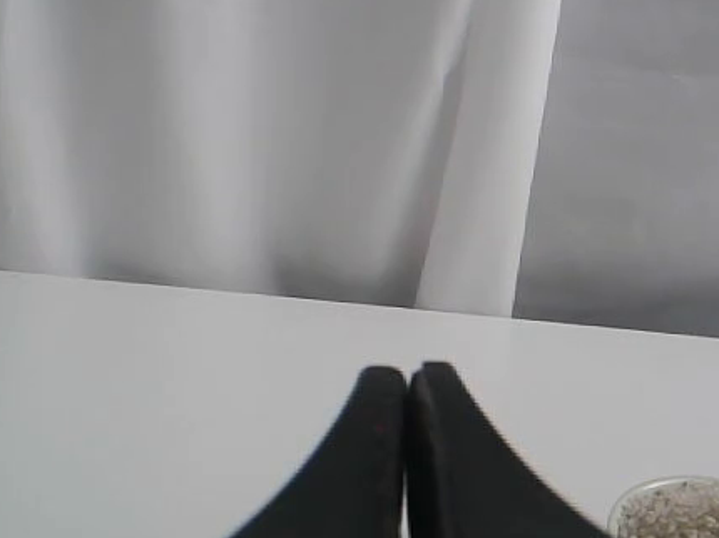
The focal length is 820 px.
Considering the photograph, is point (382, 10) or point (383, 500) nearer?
point (383, 500)

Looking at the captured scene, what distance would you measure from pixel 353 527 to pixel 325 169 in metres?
0.622

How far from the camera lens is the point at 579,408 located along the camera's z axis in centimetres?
55.6

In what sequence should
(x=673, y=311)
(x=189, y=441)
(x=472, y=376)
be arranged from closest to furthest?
1. (x=189, y=441)
2. (x=472, y=376)
3. (x=673, y=311)

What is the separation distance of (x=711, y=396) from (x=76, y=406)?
43.1cm

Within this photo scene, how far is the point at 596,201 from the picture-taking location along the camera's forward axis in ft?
2.264

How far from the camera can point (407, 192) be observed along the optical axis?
0.684 meters

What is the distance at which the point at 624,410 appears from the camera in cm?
55.9

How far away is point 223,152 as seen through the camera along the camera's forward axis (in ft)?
2.241

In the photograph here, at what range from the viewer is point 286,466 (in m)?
0.487

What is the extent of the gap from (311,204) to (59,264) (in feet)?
0.733

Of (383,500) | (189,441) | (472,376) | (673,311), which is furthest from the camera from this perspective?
(673,311)

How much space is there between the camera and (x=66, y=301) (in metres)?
0.671

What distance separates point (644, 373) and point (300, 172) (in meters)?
0.318

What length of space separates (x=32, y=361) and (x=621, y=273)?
0.477m

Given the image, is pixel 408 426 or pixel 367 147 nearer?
pixel 408 426

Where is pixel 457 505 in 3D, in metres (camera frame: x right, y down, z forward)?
(0.009, 0.022, 0.079)

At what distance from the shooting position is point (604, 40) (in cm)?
63.4

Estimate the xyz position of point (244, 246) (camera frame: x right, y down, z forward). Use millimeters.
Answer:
(-99, -20, 720)

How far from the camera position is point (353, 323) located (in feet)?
2.186

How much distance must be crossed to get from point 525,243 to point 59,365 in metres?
0.380

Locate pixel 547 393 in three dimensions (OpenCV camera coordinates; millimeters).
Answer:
(131, 87, 573)
